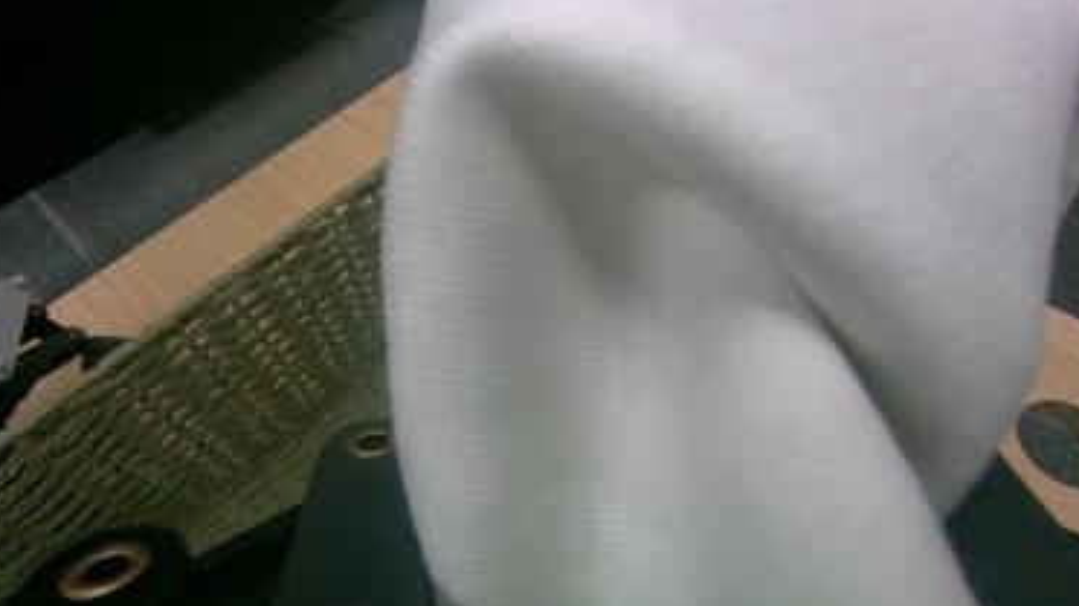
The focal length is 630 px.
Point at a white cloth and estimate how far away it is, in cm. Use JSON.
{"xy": [746, 149], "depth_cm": 5.3}
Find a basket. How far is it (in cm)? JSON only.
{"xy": [172, 447], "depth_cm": 29.1}
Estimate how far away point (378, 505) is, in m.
0.07
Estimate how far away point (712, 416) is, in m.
0.06
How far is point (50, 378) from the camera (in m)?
0.37
